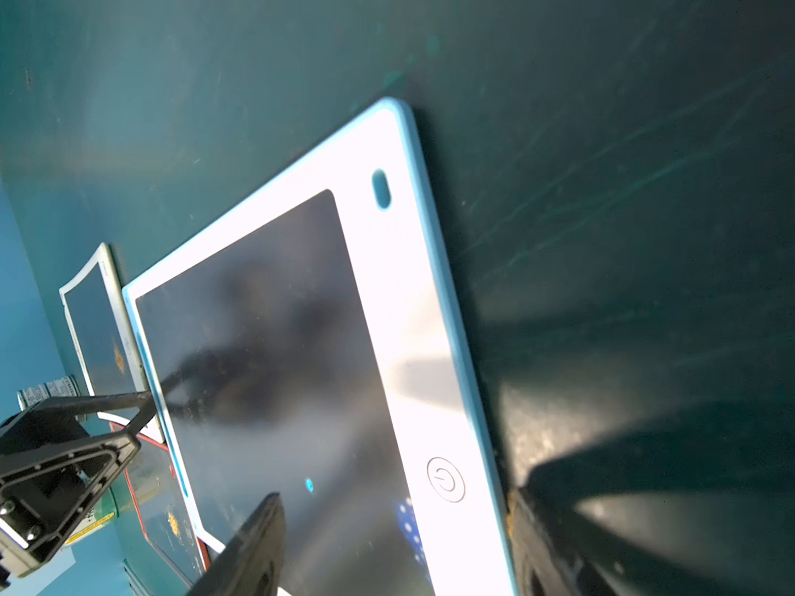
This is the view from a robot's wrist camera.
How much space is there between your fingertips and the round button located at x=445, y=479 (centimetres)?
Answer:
2.0 cm
